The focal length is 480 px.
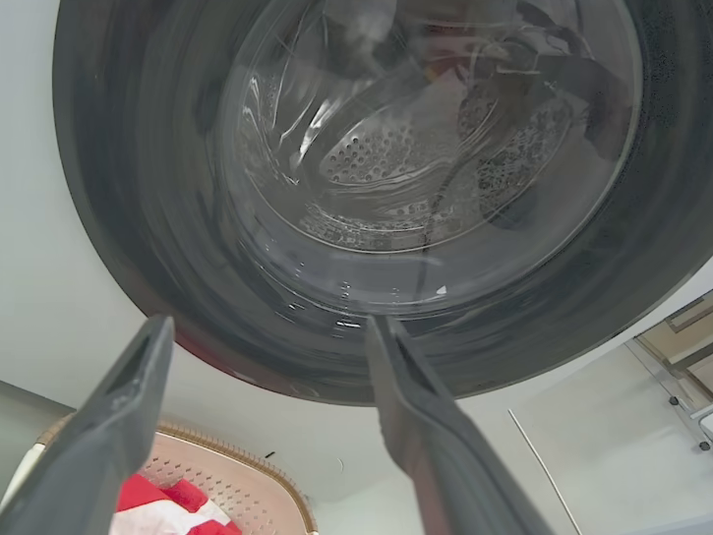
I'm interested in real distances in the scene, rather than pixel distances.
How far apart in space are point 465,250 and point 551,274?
0.073 meters

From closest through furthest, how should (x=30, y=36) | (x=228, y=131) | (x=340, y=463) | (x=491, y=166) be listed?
(x=30, y=36) < (x=228, y=131) < (x=491, y=166) < (x=340, y=463)

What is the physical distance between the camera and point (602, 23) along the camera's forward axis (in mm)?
335

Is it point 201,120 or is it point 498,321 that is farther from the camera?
point 498,321

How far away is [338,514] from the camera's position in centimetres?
72.1

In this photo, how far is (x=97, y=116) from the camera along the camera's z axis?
10.86 inches

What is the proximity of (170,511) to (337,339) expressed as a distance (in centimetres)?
22.9

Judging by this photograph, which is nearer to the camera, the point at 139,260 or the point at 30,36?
the point at 30,36

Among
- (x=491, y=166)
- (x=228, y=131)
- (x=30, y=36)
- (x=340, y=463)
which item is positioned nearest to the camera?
(x=30, y=36)

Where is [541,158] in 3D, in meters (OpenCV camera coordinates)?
(0.142, -0.084, 0.417)

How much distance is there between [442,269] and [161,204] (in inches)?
10.12

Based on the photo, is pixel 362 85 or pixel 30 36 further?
pixel 362 85

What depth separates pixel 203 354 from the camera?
1.278ft

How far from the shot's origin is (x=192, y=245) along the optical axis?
34.4cm

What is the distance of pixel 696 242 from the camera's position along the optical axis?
0.413 m

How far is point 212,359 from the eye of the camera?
39.4 centimetres

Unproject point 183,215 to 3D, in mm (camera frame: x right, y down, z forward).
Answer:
(-123, -38, 333)

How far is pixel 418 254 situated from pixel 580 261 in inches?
5.12

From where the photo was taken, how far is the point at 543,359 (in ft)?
1.578

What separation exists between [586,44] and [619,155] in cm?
8.7

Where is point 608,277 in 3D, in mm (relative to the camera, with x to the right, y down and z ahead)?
(206, 10, 440)

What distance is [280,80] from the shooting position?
33.6 centimetres

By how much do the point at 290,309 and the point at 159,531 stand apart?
243 millimetres
